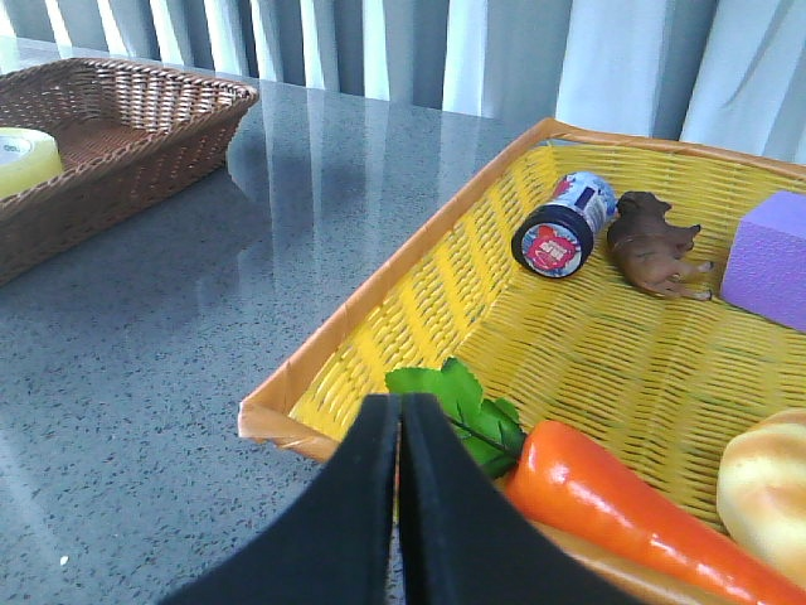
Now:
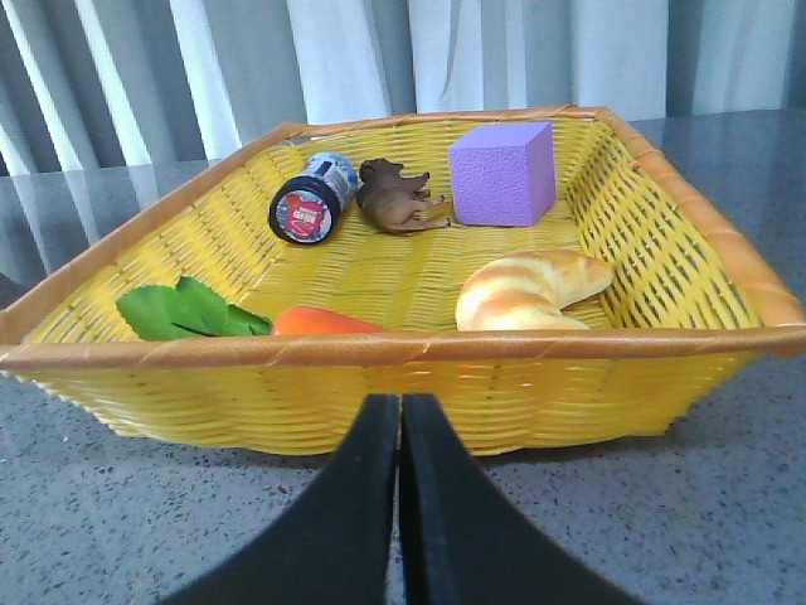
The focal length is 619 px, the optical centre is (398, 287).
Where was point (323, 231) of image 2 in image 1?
[566, 270]
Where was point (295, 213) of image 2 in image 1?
[542, 244]
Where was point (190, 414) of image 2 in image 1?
hidden
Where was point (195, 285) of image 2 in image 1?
[457, 368]
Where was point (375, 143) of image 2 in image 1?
[643, 166]
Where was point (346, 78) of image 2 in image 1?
[619, 58]
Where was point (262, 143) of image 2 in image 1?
[523, 144]
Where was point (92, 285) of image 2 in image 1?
[360, 331]
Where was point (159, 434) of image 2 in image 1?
hidden
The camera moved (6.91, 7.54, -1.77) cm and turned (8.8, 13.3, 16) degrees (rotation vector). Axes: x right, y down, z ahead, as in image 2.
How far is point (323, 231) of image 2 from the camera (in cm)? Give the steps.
Same point in image 1: (566, 270)
Lens distortion: small
Corrected for the turn = (566, 270) rotated by (-8.8, -13.3, -16) degrees = (422, 339)
Disparity in y = 339 - 231 = 108 px
Pixels from centre = 339 - 287 = 52 px
Depth = (focal length · move down - pixels from centre · move ahead) / disparity = (619 · 7.54 - 52 · (-1.77)) / 108 = (4667.26 - (-92.04)) / 108 = 4759.3 / 108 = 44.1 cm
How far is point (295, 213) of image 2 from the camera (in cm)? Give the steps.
Same point in image 1: (542, 244)
Lens distortion: small
Corrected for the turn = (542, 244) rotated by (-8.8, -13.3, -16) degrees = (393, 321)
Disparity in y = 321 - 213 = 108 px
Pixels from centre = 321 - 287 = 34 px
Depth = (focal length · move down - pixels from centre · move ahead) / disparity = (619 · 7.54 - 34 · (-1.77)) / 108 = (4667.26 - (-60.18)) / 108 = 4727.44 / 108 = 43.8 cm
